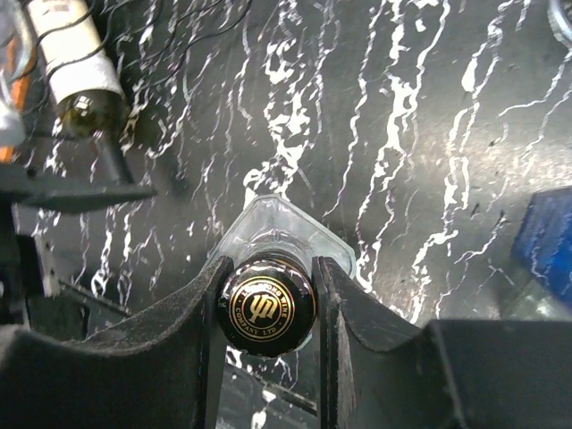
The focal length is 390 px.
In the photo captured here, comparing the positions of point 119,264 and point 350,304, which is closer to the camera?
point 350,304

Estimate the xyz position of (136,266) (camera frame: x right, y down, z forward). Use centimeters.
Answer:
(-18.9, 6.6, 49.1)

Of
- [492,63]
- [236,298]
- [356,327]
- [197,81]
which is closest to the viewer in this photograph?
[356,327]

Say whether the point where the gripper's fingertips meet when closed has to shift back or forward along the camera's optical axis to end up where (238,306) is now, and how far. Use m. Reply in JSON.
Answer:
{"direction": "back", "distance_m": 0.033}

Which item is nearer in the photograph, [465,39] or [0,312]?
[0,312]

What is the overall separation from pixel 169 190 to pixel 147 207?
40 mm

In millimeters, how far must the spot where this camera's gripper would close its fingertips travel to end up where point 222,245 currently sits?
286

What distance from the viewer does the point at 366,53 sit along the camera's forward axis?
1.185ft

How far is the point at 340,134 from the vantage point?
1.227ft

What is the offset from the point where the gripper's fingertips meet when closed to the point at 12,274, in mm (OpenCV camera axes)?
(-167, 19, 94)

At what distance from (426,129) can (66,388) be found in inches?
13.59

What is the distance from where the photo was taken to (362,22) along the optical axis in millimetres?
362

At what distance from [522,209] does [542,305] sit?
0.078 m

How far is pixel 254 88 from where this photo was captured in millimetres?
412

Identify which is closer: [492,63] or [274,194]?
[492,63]

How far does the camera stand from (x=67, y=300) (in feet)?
0.925

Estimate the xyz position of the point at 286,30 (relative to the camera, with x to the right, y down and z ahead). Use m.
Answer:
(0.001, -0.187, 0.395)

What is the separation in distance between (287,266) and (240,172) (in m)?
0.310

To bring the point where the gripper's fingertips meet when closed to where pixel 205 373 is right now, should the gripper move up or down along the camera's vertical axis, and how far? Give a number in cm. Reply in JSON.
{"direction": "down", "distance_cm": 2.1}

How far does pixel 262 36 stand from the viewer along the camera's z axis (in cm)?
40.6

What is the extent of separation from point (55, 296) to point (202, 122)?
0.244 meters

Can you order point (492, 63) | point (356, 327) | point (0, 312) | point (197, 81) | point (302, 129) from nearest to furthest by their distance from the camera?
point (356, 327), point (0, 312), point (492, 63), point (302, 129), point (197, 81)

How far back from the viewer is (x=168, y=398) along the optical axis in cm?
7.0

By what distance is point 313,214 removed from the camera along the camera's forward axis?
15.30 inches

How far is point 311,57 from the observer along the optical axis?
384 millimetres

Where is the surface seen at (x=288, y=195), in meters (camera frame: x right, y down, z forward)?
(0.002, -0.020, 0.399)

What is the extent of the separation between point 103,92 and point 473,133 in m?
0.375
